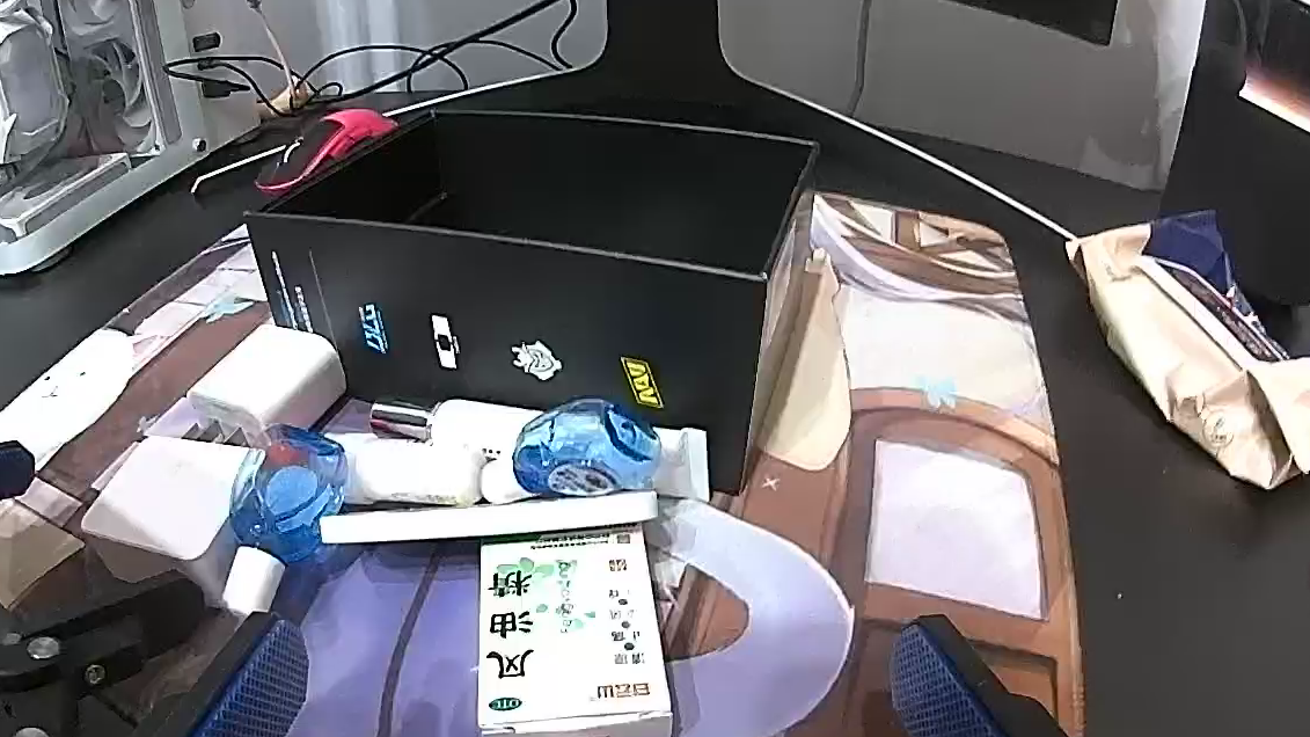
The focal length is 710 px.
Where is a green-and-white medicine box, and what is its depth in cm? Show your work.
Position in the image: (572, 641)
Edges: (478, 651), (659, 634)
Apparent size = √((659 − 478)² + (651 − 634)²) = 182 px
Actual size ≈ 4.0 cm
Depth = focal length × actual size / apparent size = 710 × 4.0 / 182 = 15.6 cm
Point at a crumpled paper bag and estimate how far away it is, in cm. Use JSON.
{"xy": [1206, 347], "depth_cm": 22.1}
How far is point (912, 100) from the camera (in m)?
0.49
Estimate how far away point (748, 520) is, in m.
0.20
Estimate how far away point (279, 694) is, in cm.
9.9
